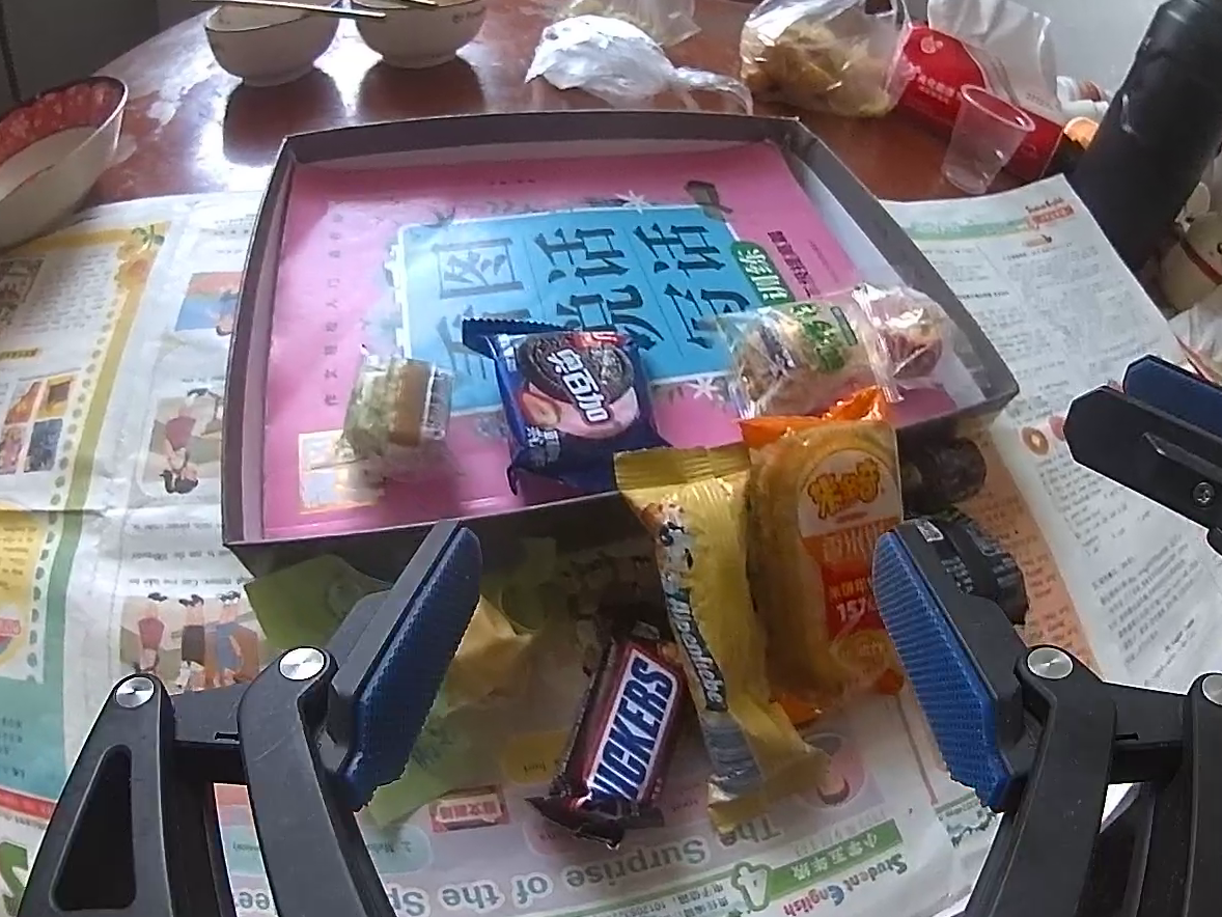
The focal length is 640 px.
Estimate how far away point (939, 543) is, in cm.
21.1
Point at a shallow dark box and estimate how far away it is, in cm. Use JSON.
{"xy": [256, 318], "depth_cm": 20.9}
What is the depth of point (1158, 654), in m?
0.218
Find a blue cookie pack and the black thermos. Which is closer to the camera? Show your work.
Blue cookie pack: pixel (578, 407), depth ≈ 20.7 cm
Black thermos: pixel (1179, 101), depth ≈ 35.0 cm
Depths: 20.7 < 35.0
Closer: blue cookie pack
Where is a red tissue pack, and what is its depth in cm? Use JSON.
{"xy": [942, 68], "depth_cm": 50.7}
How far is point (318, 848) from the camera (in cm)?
4.2
